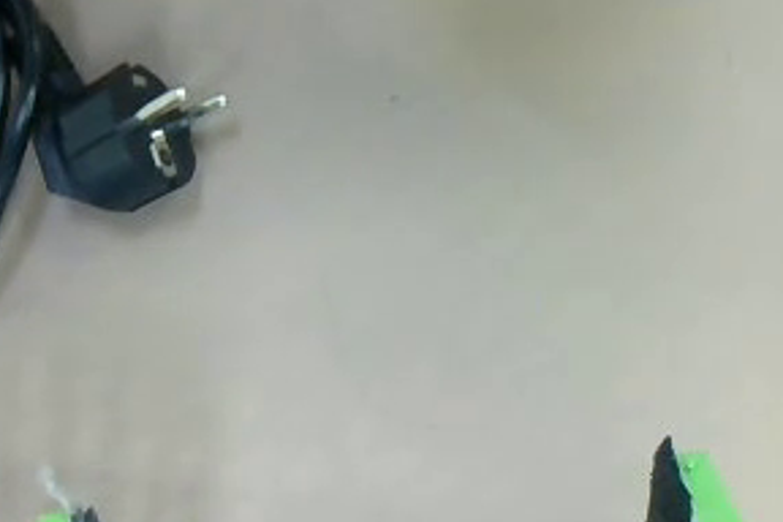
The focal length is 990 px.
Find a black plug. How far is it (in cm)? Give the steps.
Pixel: (112, 137)
Opposite edges: (98, 205), (149, 71)
Apparent size = sqrt((149 - 98)^2 + (205 - 71)^2) = 143 px
Actual size ≈ 4.0 cm
Distance = focal length * actual size / apparent size = 990 * 4.0 / 143 = 27.7 cm
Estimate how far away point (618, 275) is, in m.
0.28
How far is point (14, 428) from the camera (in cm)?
28.6
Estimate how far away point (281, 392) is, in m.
0.28
